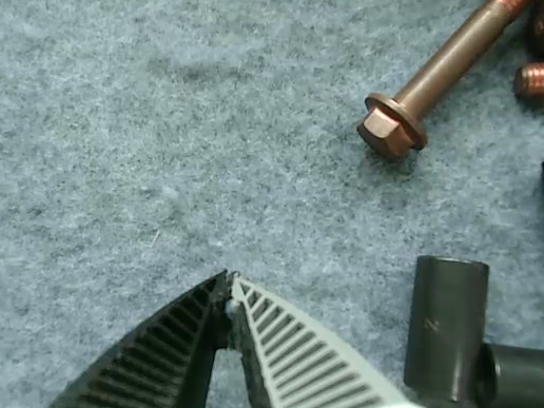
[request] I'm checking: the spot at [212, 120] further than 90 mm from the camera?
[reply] yes
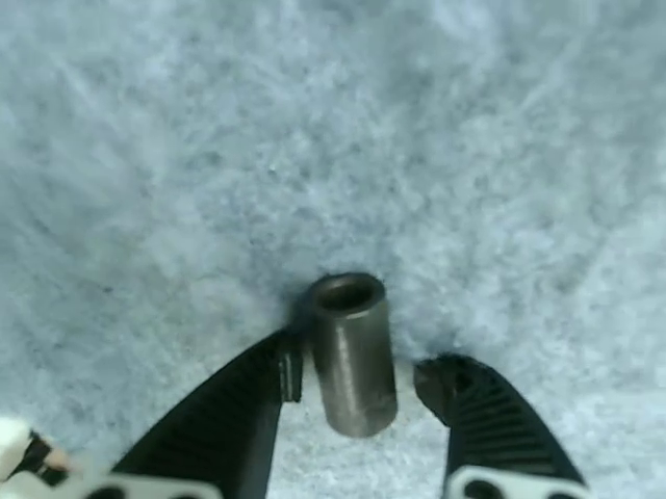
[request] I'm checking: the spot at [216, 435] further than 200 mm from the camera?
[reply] no
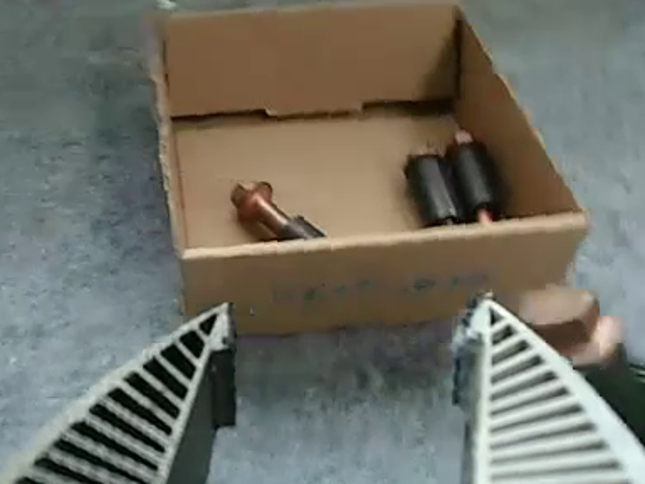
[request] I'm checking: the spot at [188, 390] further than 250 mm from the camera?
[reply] no
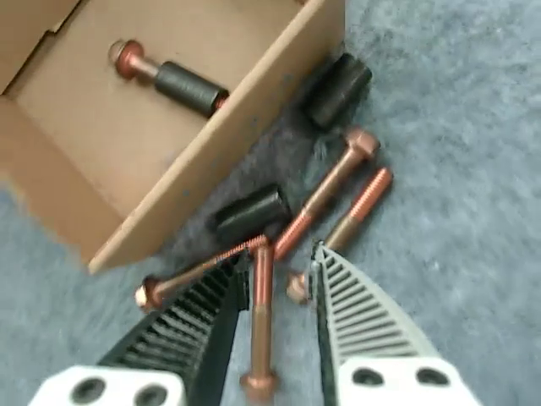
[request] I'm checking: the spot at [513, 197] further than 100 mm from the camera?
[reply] yes
